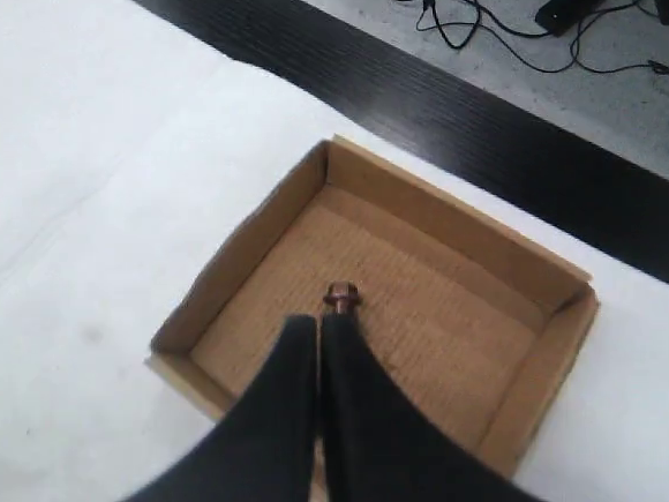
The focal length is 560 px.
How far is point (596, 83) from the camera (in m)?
1.278
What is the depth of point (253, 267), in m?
0.312
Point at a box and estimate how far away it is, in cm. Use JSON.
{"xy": [260, 237], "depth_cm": 30.4}
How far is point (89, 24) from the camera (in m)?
0.399
